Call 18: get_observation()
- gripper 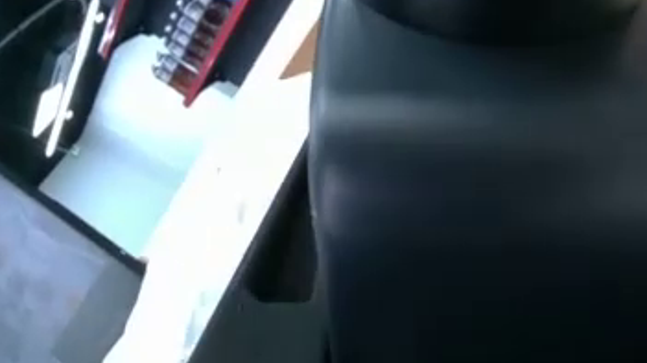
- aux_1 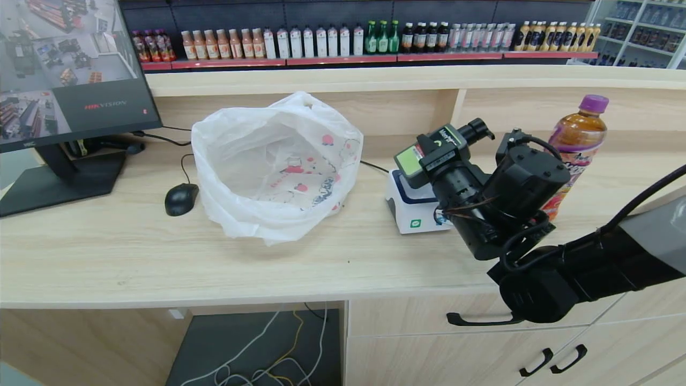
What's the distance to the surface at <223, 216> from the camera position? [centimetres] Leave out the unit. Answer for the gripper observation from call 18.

42.4

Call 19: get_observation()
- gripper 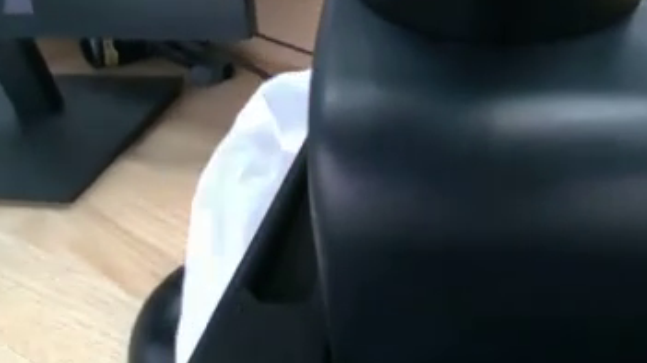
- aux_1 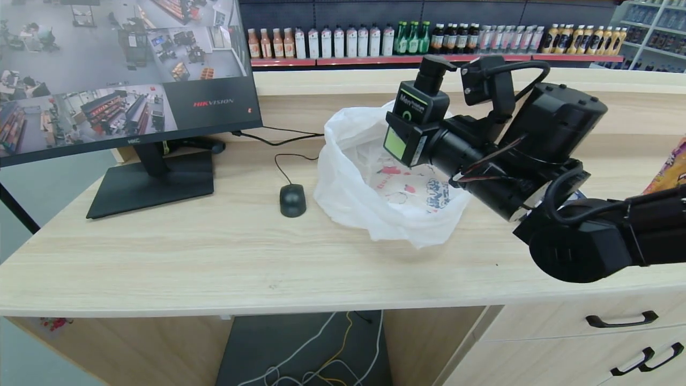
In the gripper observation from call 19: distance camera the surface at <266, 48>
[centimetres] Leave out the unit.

61.8

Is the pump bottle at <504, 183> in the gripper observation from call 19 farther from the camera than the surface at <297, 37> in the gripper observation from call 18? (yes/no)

No.

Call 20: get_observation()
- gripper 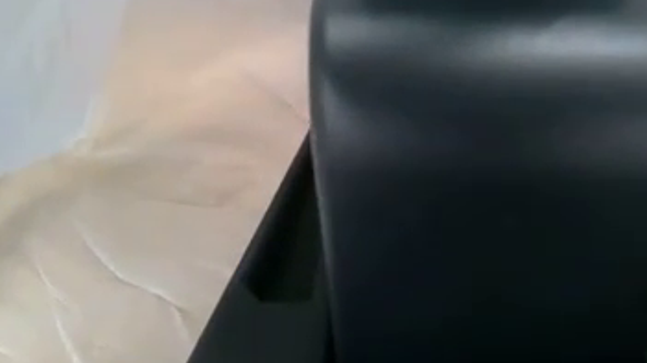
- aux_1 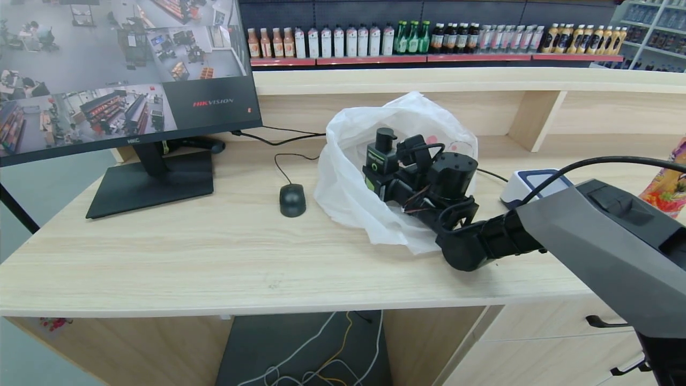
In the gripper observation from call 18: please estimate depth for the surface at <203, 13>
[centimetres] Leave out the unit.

229.2

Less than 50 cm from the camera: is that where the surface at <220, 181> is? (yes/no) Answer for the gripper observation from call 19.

Yes.

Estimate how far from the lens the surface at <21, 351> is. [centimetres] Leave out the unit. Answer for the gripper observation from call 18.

78.2

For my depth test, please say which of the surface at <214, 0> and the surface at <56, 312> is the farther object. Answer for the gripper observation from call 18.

surface at <214, 0>

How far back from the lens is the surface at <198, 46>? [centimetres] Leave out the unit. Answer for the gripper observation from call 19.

62.8

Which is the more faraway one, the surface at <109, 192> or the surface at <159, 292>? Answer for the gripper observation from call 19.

surface at <109, 192>

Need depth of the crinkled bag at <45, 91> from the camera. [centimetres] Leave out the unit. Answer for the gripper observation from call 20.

15.8

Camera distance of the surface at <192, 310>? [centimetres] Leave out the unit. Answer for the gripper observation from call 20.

15.7

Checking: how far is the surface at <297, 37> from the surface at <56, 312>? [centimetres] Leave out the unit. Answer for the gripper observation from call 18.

50.3

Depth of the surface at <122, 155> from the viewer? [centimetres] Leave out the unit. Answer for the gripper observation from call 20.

18.6

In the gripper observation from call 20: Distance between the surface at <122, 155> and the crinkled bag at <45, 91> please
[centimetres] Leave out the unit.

3.3

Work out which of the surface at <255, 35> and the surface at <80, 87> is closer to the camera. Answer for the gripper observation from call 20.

surface at <80, 87>

